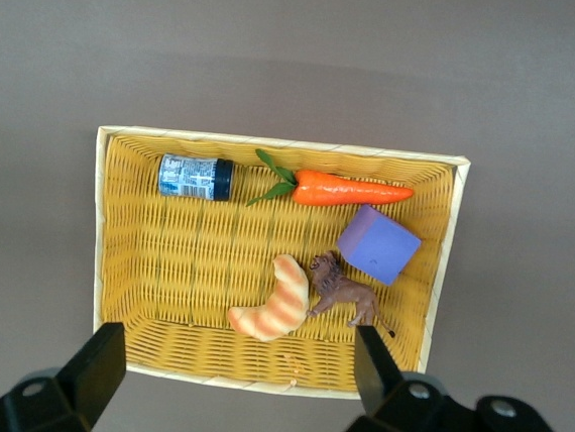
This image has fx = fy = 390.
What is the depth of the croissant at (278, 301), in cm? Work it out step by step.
Real span ≈ 10.3 cm
Opposite edges: (249, 335), (304, 273)
Span in pixels = √((304 - 249)² + (335 - 273)²) = 83 px
Distance from the camera = focal length × real span / span in pixels = 390 × 10.3 / 83 = 48.4 cm
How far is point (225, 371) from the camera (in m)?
0.45
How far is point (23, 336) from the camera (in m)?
0.51
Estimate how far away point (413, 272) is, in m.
0.46
